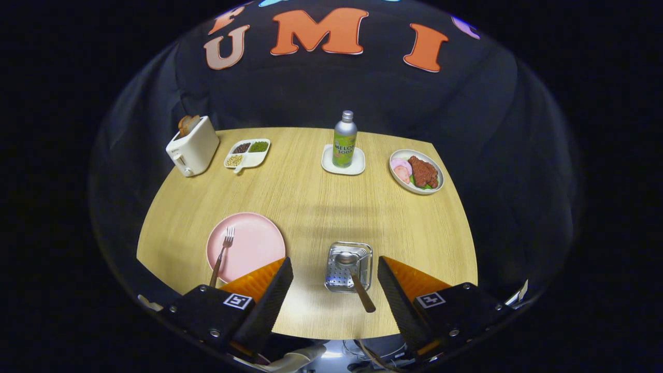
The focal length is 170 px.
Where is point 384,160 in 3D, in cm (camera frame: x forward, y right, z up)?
(53.6, 16.3, 12.4)

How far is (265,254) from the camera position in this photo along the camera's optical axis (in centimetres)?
32.8

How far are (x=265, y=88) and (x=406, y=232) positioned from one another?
0.806 meters

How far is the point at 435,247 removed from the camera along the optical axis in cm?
34.9

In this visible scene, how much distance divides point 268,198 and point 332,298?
0.318m

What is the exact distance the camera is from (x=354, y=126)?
38.4cm

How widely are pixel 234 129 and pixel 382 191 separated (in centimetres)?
70.9

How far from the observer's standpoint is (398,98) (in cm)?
55.2

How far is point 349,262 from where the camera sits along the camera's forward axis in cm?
31.9

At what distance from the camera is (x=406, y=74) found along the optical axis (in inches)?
17.35

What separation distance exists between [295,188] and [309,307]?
0.341 meters

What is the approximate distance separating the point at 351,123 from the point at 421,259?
40.8 centimetres

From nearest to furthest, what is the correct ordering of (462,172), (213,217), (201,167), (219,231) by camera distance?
(219,231) < (213,217) < (201,167) < (462,172)

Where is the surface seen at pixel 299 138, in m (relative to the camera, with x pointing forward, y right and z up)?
(0.597, -0.134, 0.236)

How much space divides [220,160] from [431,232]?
72.7cm

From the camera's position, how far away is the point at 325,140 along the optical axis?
591 millimetres

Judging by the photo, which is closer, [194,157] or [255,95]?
[194,157]

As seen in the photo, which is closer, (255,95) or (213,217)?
(213,217)

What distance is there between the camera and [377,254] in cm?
34.3

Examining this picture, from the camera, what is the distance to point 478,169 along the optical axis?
612 millimetres

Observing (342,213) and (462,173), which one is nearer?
(342,213)

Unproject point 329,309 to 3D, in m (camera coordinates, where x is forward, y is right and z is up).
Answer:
(0.261, -0.012, -0.262)

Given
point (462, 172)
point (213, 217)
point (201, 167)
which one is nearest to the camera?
point (213, 217)
